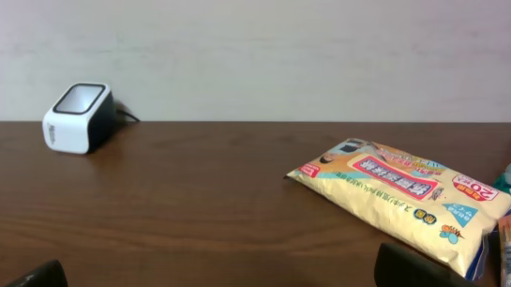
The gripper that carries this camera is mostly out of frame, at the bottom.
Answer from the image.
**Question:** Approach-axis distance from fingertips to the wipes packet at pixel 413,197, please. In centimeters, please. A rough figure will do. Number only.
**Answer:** 21

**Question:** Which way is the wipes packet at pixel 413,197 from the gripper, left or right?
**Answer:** right

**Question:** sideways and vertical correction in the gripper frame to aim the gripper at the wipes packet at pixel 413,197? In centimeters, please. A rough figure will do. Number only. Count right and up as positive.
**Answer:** [22, -9]

